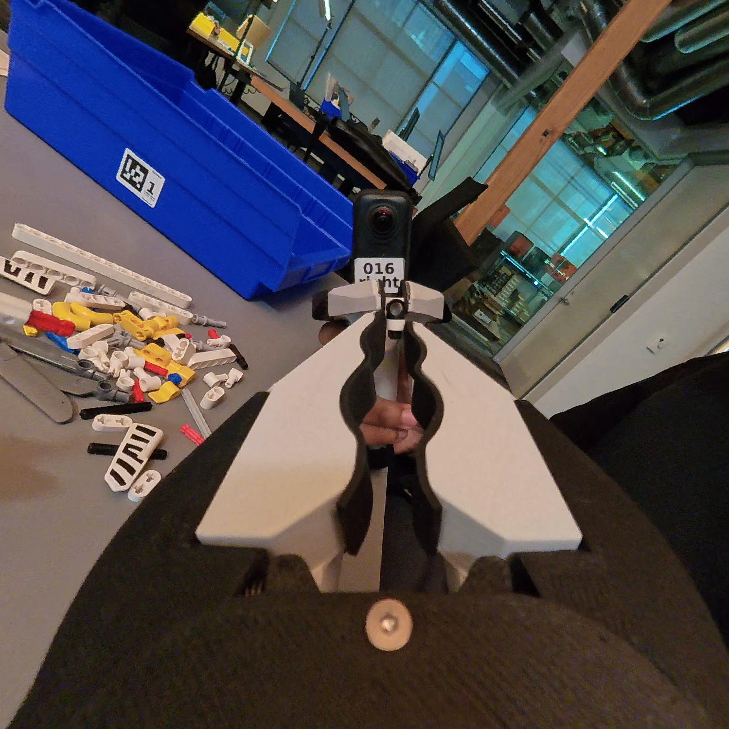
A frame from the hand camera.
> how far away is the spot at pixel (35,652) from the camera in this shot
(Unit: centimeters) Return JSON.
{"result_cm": 13.1}
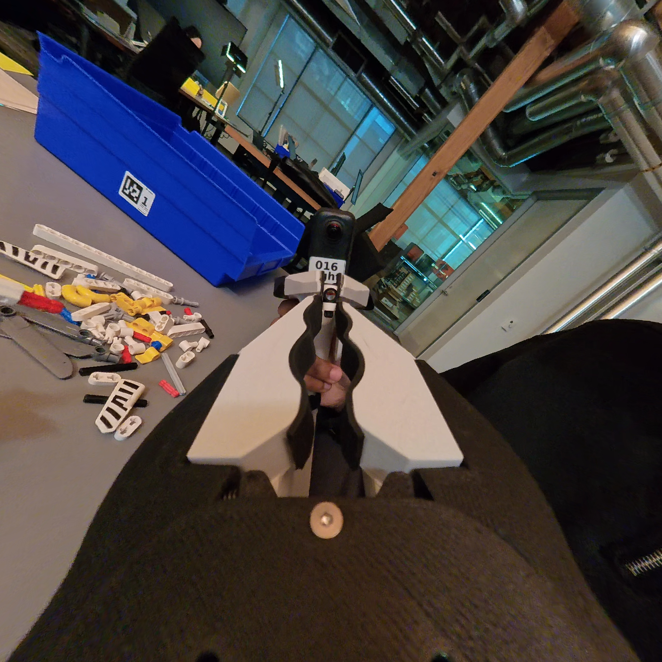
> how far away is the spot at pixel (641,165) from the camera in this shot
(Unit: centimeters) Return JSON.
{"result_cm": 204.5}
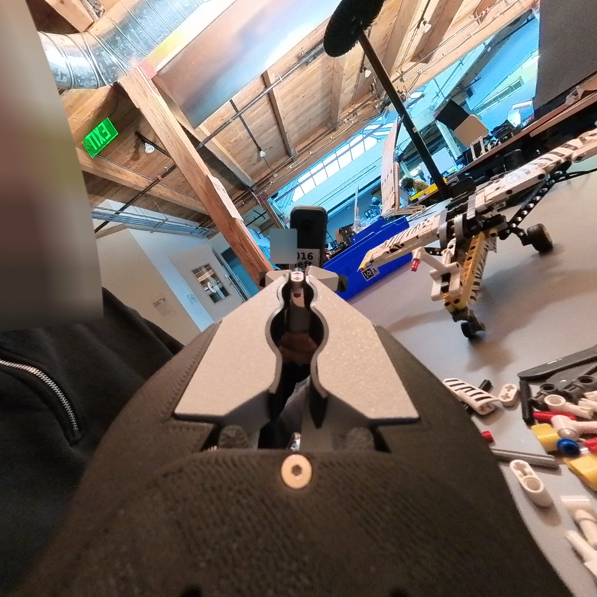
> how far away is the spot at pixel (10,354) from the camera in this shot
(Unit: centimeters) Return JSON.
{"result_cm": 22.6}
